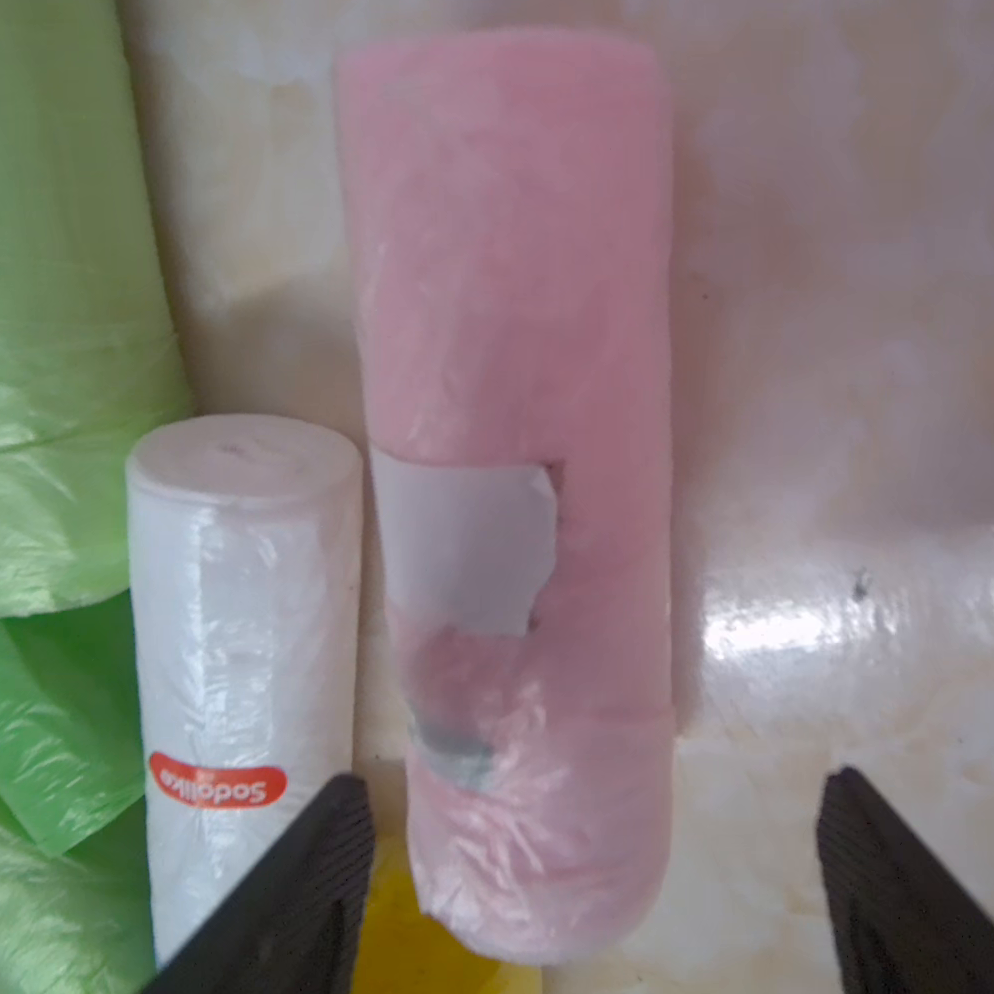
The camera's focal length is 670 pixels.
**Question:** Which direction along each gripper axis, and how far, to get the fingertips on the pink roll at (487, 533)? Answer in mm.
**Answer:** left: 13 mm, up: 36 mm and forward: 12 mm

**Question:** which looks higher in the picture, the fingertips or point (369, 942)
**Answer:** the fingertips

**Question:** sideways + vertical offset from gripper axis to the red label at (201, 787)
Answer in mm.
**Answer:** left: 79 mm and down: 35 mm

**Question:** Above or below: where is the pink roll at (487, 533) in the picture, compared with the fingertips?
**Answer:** above

